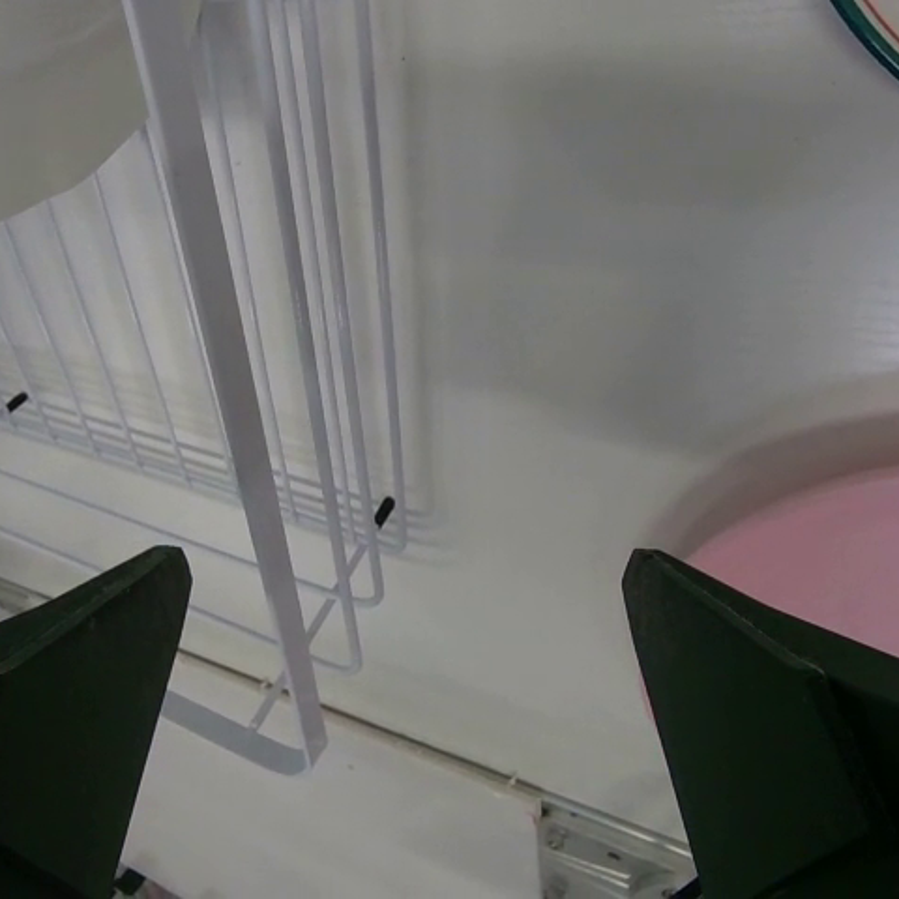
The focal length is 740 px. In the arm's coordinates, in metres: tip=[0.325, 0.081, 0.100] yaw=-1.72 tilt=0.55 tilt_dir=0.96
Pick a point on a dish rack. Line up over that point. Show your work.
Dish rack: at (214, 375)
Spot straight below the gripper: (576, 338)
Offset right in the picture ≈ -0.042 m
Offset up in the picture ≈ 0.032 m (measured parallel to the ground, though from here the point appears below the landing spot)
Picture right, in the arm's axes = (cos(yaw), sin(yaw)) = (cos(-1.72), sin(-1.72)) = (-0.149, -0.989)
Picture up, in the arm's axes = (-sin(yaw), cos(yaw)) = (0.989, -0.149)
Move = offset right × picture right + offset up × picture up = -0.042 × (-0.149, -0.989) + 0.032 × (0.989, -0.149) = (0.038, 0.037) m
Goal = tip + move = (0.325, 0.081) + (0.038, 0.037) = (0.363, 0.118) m
Length of the move = √(0.038² + 0.037²) = 0.053 m
Lined up already (within 0.02 m)? 0.053 ≥ 0.02, so no
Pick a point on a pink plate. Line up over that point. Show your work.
Pink plate: at (883, 557)
Spot straight below the gripper: (576, 338)
Offset right in the picture ≈ 0.102 m
Offset up in the picture ≈ -0.048 m
Picture right, in the arm's axes = (cos(yaw), sin(yaw)) = (cos(-1.72), sin(-1.72)) = (-0.149, -0.989)
Picture up, in the arm's axes = (-sin(yaw), cos(yaw)) = (0.989, -0.149)
Move = offset right × picture right + offset up × picture up = 0.102 × (-0.149, -0.989) + (-0.048) × (0.989, -0.149) = (-0.063, -0.094) m
Goal = tip + move = (0.325, 0.081) + (-0.063, -0.094) = (0.262, -0.013) m
Length of the move = √((-0.063)² + (-0.094)²) = 0.113 m
Lined up already (within 0.02 m)? 0.113 ≥ 0.02, so no
